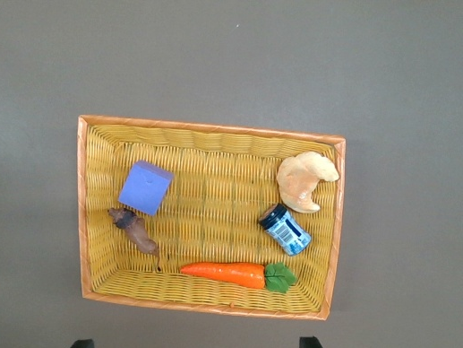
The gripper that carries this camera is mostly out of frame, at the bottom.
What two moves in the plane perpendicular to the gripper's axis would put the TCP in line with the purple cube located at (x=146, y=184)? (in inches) 3.8 inches to the left, 2.6 inches up
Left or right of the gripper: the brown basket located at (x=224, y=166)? right
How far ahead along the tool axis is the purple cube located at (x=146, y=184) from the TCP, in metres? about 0.359 metres
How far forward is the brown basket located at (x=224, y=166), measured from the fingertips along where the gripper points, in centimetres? about 41.2 centimetres
